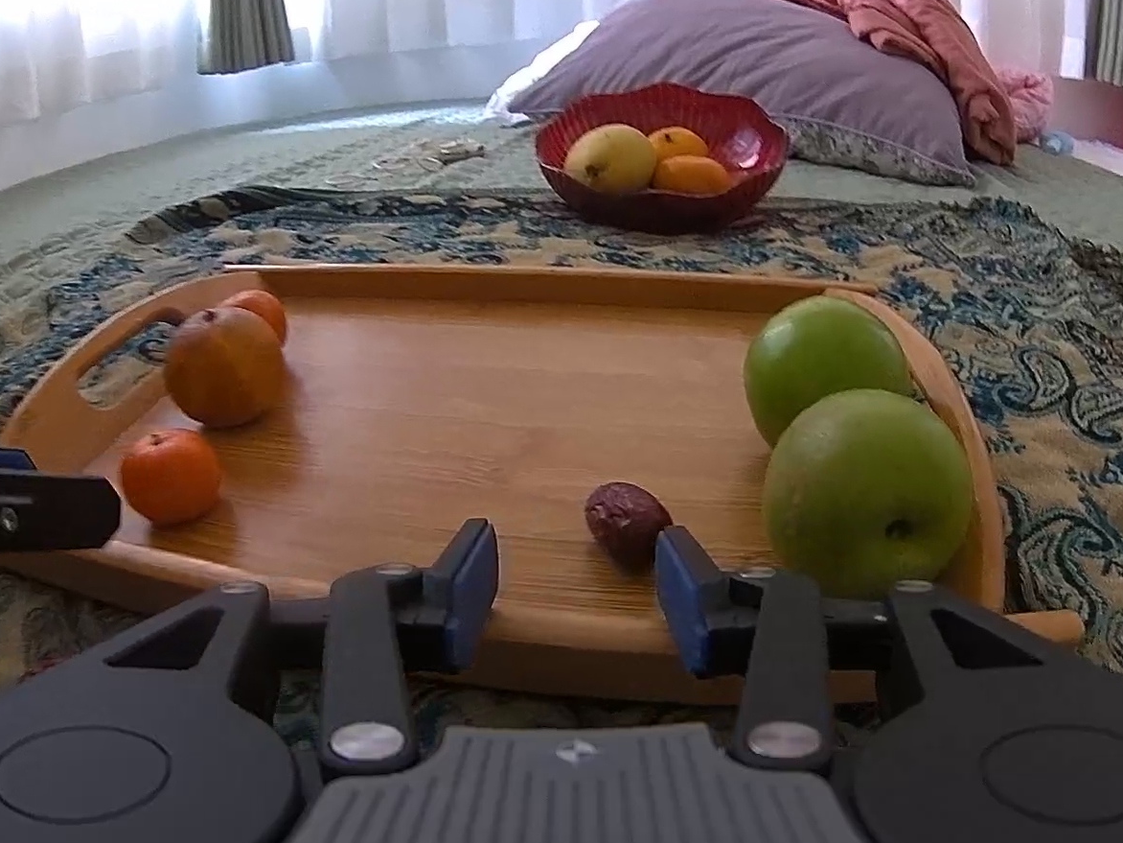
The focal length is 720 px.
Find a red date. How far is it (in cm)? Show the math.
Pixel: (627, 513)
Edges: (606, 554), (641, 488)
Apparent size = √((641 - 606)² + (554 - 488)²) = 75 px
Physical size ≈ 2.1 cm
Depth = focal length × physical size / apparent size = 720 × 2.1 / 75 = 20.2 cm
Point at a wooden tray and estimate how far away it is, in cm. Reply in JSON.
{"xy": [492, 386], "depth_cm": 29.6}
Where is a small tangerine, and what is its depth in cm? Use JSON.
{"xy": [171, 475], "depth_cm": 20.0}
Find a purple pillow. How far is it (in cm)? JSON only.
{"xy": [742, 41], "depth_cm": 91.1}
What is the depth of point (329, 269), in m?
0.39
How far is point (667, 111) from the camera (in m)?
0.64
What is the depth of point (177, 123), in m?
1.51
